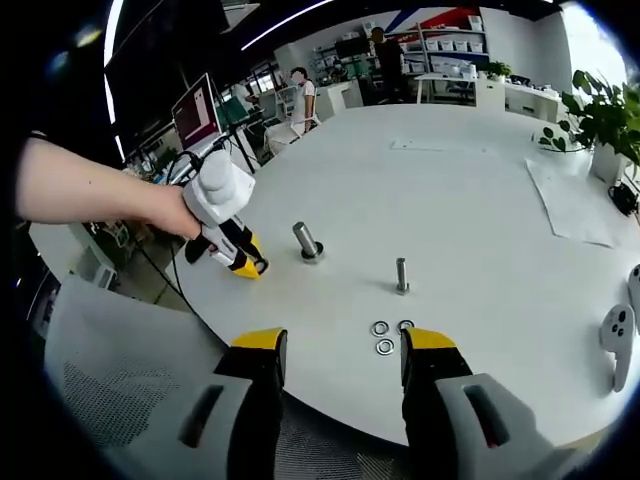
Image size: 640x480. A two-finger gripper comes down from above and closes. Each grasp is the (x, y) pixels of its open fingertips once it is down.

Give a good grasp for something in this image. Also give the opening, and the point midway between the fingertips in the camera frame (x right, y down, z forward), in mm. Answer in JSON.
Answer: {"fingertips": [[296, 255], [318, 229]], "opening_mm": 53, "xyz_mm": [-43, 6, 302]}

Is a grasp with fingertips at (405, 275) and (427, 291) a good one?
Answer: No

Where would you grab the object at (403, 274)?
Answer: [[384, 278], [419, 275]]

